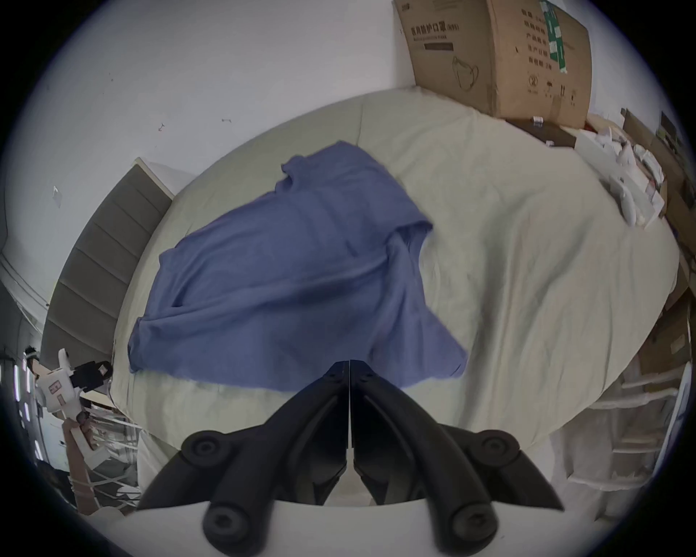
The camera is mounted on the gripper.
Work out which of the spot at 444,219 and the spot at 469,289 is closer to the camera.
the spot at 469,289
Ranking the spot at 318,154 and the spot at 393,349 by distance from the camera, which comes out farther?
the spot at 318,154
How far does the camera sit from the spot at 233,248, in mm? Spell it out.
three hundred thirty-two millimetres
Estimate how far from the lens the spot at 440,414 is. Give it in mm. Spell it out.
one hundred thirty-six millimetres
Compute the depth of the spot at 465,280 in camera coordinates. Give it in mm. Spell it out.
one hundred eighty-five millimetres
